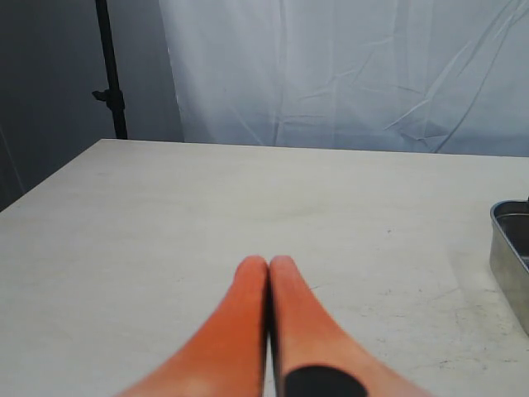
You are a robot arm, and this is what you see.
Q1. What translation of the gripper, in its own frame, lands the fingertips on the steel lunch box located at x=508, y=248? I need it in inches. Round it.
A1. It's 8 inches right, 4 inches down and 8 inches forward.

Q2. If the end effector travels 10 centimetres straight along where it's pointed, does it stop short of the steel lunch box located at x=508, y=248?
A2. yes

